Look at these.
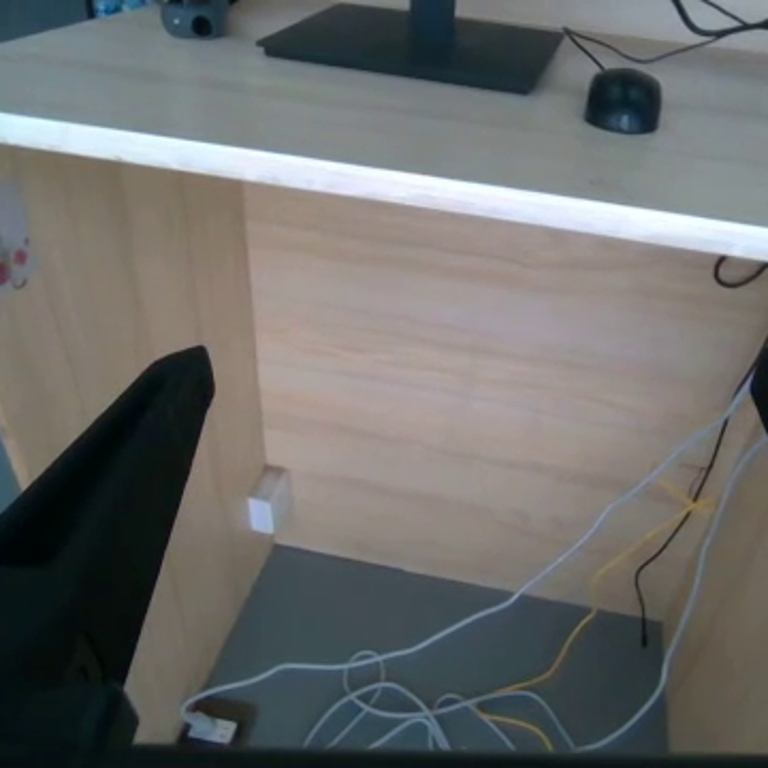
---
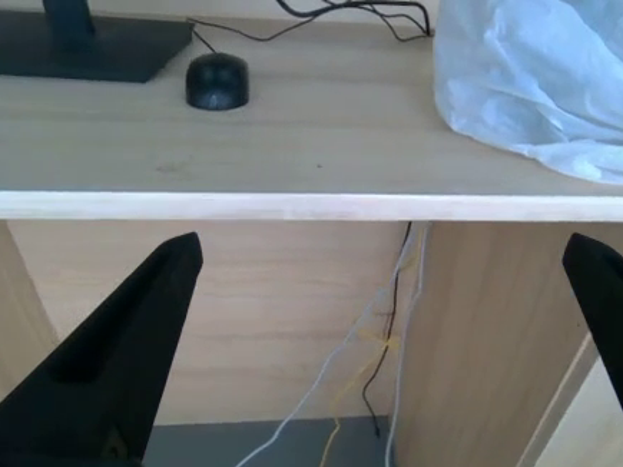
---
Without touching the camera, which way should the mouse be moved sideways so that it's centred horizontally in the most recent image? right
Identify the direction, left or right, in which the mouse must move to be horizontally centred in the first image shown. left
